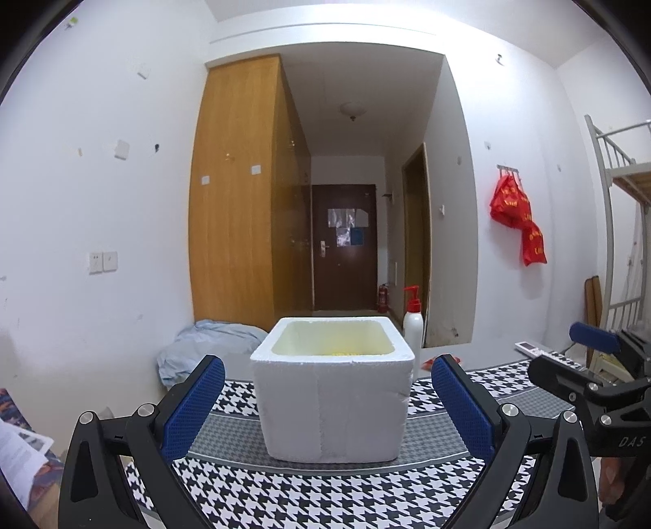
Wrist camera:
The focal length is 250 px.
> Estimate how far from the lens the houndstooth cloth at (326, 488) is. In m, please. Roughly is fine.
approximately 0.22 meters
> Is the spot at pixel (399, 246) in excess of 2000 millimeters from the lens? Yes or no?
yes
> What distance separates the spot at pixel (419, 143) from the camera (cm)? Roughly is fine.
approximately 212 centimeters
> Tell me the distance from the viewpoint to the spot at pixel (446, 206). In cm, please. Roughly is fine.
approximately 173 centimeters
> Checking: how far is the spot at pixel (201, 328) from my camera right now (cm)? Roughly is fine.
approximately 145 centimeters
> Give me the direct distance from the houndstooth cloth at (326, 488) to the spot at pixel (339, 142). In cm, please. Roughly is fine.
approximately 377 centimeters
